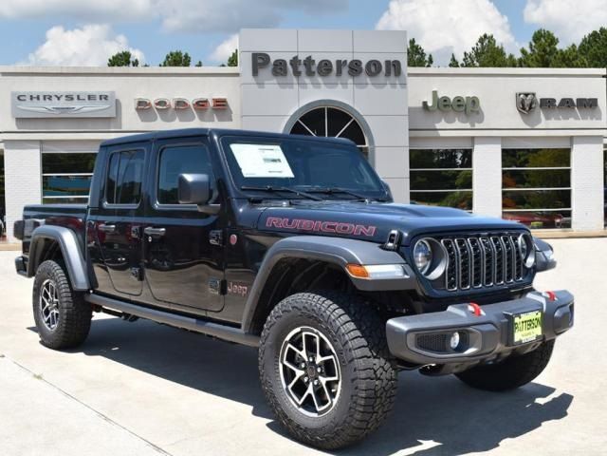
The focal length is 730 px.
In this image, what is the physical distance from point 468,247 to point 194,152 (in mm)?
2140

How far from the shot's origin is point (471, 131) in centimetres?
2473

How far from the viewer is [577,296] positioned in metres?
9.81

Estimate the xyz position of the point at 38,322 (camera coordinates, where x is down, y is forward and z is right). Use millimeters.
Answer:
(912, 7031, -2560)

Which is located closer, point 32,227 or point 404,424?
point 404,424

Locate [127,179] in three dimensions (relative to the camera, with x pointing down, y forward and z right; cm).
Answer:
(-40, 602, -145)

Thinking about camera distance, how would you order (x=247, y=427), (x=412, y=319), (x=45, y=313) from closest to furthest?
(x=412, y=319)
(x=247, y=427)
(x=45, y=313)

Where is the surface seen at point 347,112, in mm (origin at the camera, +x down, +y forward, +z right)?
(-3695, 23344, 1414)

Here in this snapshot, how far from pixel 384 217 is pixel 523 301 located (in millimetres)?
999

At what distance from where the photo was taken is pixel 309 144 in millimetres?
5617

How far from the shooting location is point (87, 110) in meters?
23.1

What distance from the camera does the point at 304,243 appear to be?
4152mm

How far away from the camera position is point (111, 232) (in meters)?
5.99

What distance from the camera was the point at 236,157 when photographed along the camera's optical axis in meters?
5.07

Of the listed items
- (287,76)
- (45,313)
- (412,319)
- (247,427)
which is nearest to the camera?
(412,319)

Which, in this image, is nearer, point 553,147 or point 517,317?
point 517,317

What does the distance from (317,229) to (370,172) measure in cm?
169

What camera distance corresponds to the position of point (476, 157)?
2491cm

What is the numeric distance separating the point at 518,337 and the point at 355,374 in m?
0.98

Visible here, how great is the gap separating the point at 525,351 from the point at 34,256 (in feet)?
16.3

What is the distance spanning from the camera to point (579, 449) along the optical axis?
4121 millimetres

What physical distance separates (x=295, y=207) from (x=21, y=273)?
4004 millimetres

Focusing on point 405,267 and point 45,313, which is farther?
point 45,313
